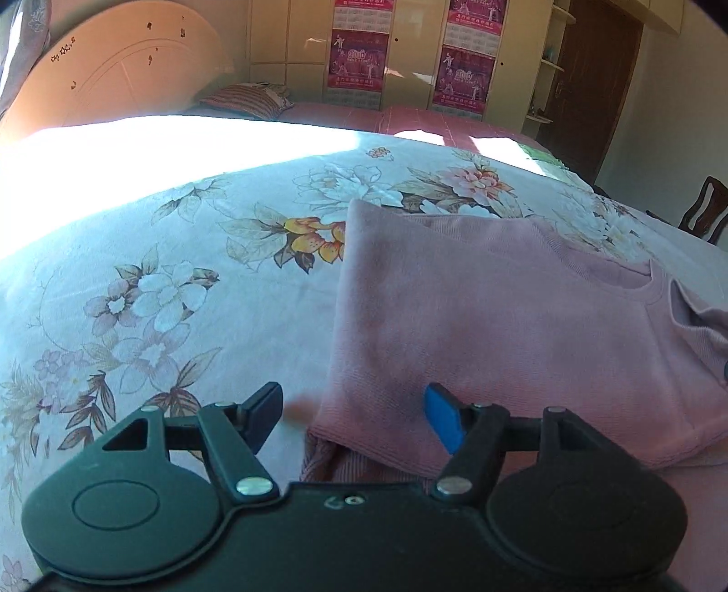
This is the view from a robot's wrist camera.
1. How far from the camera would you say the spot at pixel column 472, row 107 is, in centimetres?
Close to 206.8 centimetres.
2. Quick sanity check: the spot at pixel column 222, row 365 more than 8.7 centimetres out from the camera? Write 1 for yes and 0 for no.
1
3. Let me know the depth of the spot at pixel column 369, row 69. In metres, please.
Depth: 1.940 metres.
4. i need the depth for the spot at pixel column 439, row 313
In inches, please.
The spot at pixel column 439, row 313 sits about 7.9 inches away.
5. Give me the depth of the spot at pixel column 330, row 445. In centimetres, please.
Approximately 14.0 centimetres.
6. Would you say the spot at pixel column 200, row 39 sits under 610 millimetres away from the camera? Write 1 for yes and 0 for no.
0
